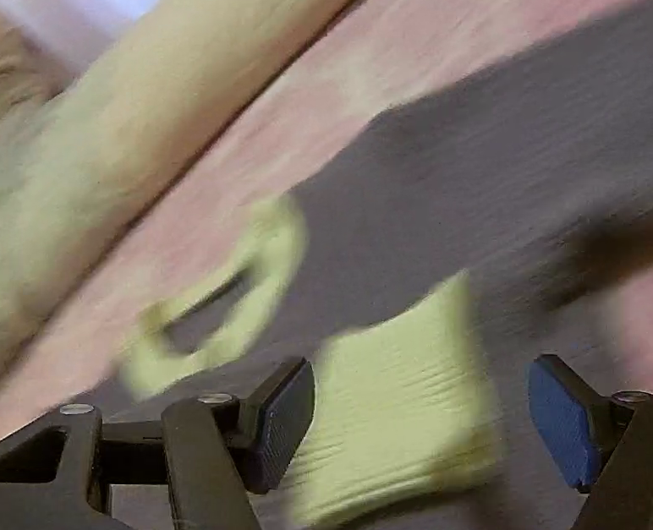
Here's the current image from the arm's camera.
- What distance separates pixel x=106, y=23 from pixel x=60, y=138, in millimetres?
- 1055 millimetres
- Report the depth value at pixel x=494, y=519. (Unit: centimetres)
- 17.3 centimetres
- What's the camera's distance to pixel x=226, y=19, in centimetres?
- 58.5 centimetres
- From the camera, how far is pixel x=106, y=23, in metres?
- 1.702 metres
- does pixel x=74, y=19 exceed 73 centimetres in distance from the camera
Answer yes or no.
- Yes
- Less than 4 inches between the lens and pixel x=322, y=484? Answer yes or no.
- No
